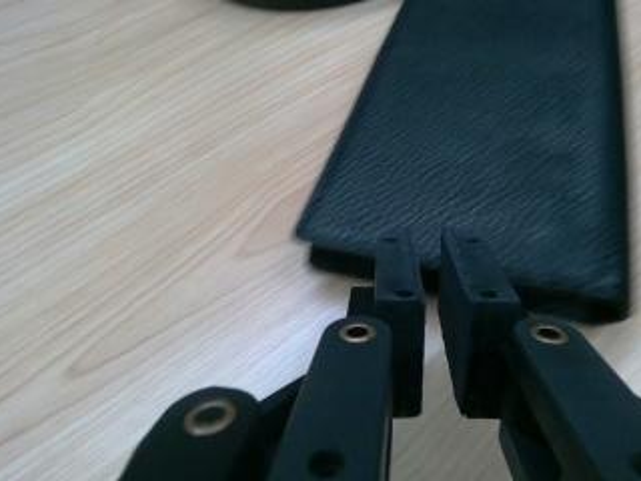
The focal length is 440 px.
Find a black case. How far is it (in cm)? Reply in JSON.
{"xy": [479, 147], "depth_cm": 15.8}
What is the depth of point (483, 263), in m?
0.09
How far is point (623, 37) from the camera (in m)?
0.20
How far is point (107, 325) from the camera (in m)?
0.14
